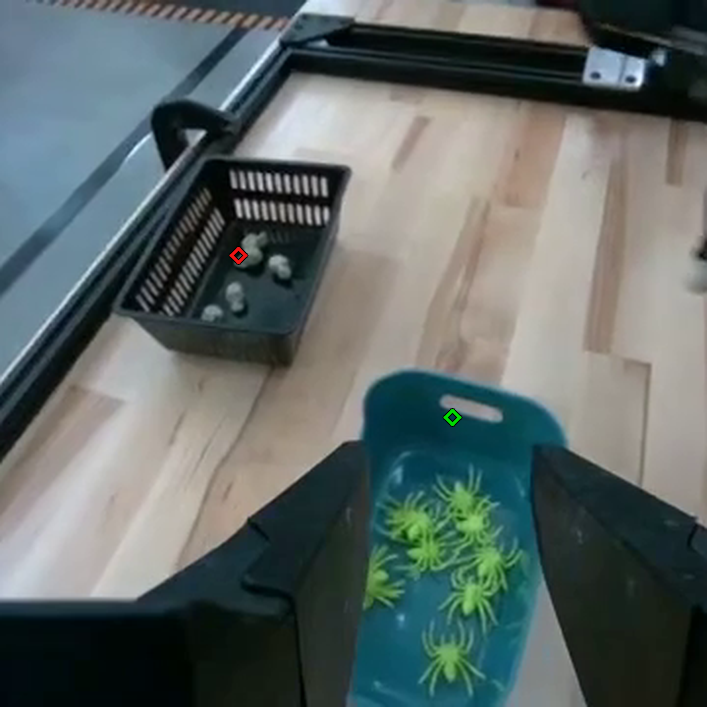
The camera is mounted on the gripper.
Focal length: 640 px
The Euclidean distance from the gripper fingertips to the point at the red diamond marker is 389 mm.
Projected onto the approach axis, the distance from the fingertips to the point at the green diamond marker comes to 213 mm.
